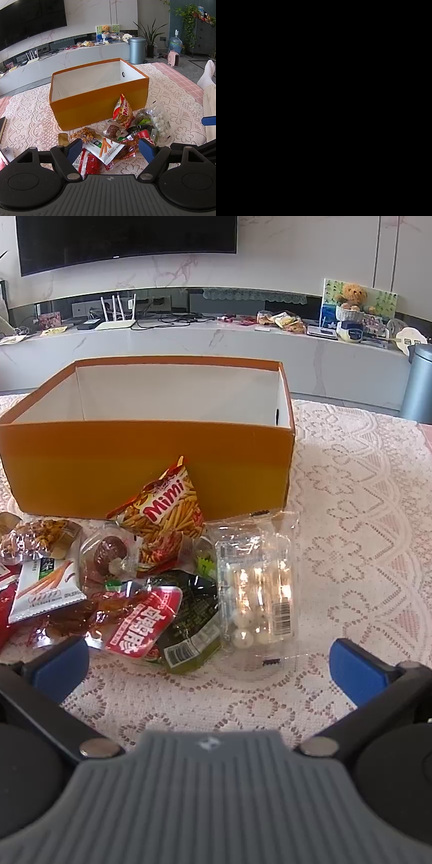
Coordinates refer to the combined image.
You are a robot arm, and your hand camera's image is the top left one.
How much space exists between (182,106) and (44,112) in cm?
53.5

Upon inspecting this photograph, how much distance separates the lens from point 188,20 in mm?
1660

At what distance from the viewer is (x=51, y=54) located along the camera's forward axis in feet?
5.188

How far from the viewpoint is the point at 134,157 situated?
290 millimetres

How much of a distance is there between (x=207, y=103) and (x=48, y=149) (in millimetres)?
570

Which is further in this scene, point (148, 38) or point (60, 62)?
point (148, 38)

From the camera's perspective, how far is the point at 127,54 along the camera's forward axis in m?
1.827

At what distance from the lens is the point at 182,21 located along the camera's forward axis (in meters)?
1.796

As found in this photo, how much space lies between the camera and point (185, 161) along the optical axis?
6.4 cm

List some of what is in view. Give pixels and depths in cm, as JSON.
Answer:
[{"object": "nut bag", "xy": [85, 134], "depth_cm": 31.2}, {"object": "white stick packet", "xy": [106, 148], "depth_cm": 27.5}, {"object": "orange box", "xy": [96, 105], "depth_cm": 34.2}, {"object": "red Mimi stick bag", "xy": [124, 114], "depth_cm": 31.8}, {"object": "red packet", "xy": [90, 164], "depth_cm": 25.6}]

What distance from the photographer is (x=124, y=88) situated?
340 millimetres

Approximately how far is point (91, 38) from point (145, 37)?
0.962 meters

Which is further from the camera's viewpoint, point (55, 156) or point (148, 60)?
point (148, 60)

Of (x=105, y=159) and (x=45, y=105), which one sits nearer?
(x=105, y=159)

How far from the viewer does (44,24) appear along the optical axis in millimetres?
1259

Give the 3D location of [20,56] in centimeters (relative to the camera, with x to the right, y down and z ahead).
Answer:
(-137.1, -81.5, 146.6)

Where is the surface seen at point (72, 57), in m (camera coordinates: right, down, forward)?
(-0.505, -0.719, 1.603)
